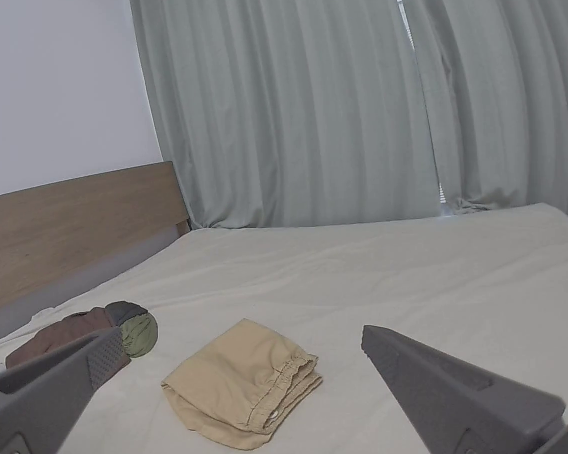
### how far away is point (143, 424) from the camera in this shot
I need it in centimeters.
36.8 cm or so.

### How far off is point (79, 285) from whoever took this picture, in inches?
I'd say 35.9 in.

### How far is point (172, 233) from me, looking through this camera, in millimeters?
1512 mm, roughly.

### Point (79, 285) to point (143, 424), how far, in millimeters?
About 848 mm apart.

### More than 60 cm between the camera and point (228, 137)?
Yes.

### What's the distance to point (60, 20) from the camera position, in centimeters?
Point (60, 20) sits about 77.0 cm away.

